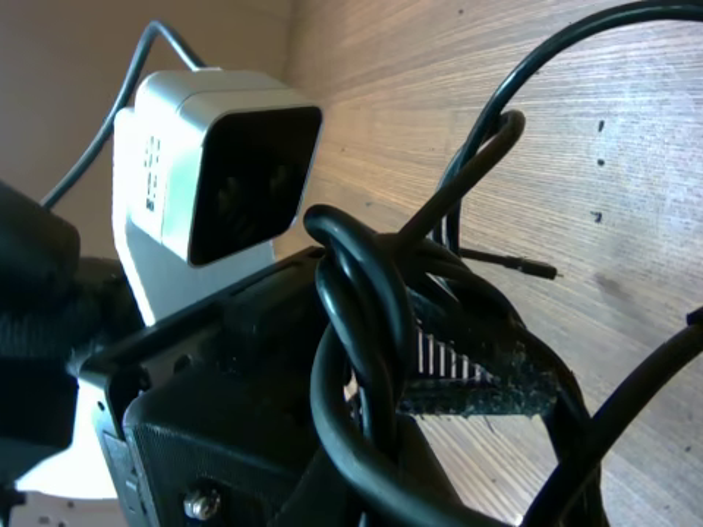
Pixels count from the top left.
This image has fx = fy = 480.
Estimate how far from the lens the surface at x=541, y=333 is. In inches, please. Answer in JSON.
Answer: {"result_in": 12}
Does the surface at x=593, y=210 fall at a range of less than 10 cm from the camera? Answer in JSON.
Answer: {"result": false}
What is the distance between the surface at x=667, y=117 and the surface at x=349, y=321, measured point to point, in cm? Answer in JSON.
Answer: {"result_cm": 24}
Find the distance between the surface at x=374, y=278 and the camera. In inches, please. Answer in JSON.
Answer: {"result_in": 3}
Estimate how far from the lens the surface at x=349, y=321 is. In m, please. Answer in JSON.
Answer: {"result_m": 0.08}
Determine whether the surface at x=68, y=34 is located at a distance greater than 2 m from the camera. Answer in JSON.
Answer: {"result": false}
